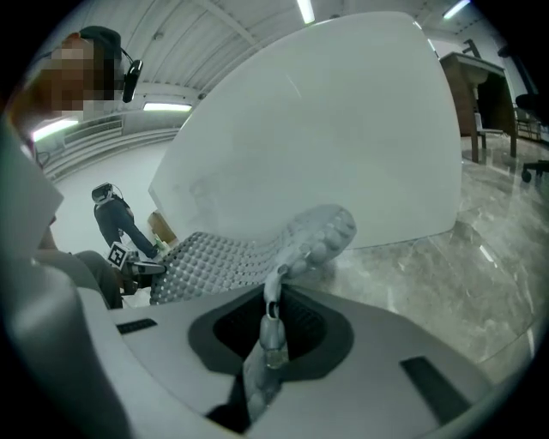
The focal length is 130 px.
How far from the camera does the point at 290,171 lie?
1.003 ft

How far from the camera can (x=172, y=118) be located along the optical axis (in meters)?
2.401

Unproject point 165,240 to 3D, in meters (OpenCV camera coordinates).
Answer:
(-2.452, 0.461, 2.320)

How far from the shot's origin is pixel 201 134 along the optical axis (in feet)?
1.093

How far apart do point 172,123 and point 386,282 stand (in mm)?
4858

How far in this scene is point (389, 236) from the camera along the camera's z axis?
28.9 cm

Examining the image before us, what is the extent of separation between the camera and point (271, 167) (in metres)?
0.318

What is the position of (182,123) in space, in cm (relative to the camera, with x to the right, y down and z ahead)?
(-279.3, -284.8, 280.9)

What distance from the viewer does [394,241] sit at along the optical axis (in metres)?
0.293

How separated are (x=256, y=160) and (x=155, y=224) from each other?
310.8 centimetres

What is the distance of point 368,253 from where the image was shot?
32.2 cm

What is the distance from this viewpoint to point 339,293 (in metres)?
0.269

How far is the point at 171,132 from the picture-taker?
2578 millimetres

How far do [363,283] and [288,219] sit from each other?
0.264 meters

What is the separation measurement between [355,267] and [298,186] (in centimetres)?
26.7

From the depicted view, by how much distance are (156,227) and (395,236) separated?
3.514 metres

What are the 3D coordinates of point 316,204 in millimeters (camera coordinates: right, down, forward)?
(103, -39, 326)

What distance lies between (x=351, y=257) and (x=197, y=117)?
634 mm
